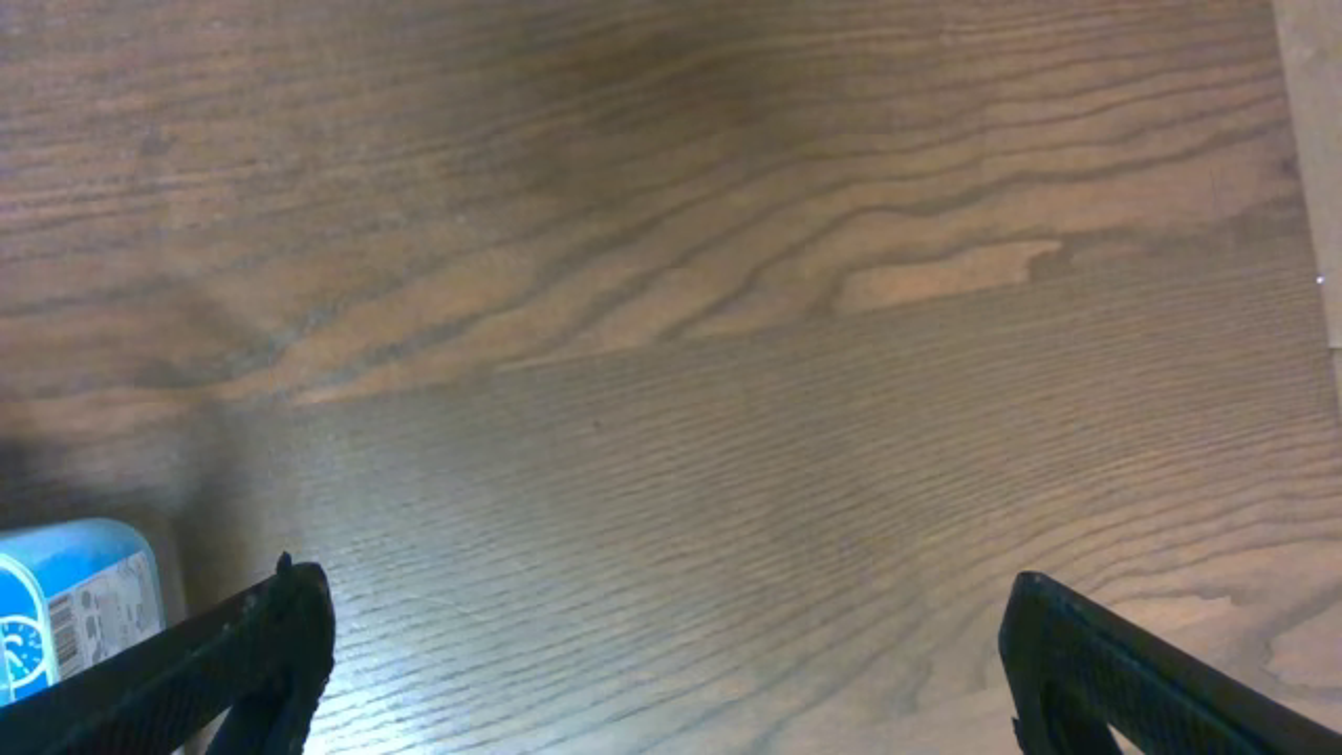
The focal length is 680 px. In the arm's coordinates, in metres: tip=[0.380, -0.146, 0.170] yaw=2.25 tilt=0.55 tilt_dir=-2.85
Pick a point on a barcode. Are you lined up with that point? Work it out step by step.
Barcode: pixel (63, 607)
Spot straight below the gripper: (564, 496)
Error right in the picture ≈ -0.147 m
Error up in the picture ≈ -0.026 m
Picture right, in the arm's axes = (cos(yaw), sin(yaw)) = (cos(2.25), sin(2.25)) = (-0.628, 0.778)
Picture up, in the arm's axes = (-sin(yaw), cos(yaw)) = (-0.778, -0.628)
Move = error right · picture right + error up · picture up = -0.147 · (-0.628, 0.778) + (-0.026) · (-0.778, -0.628) = (0.113, -0.098) m
Target = tip + move = (0.380, -0.146) + (0.113, -0.098) = (0.493, -0.244) m
Length of the move = √(0.113² + (-0.098)²) = 0.150 m
Lined up (within 0.02 m)? 0.150 ≥ 0.02, so no
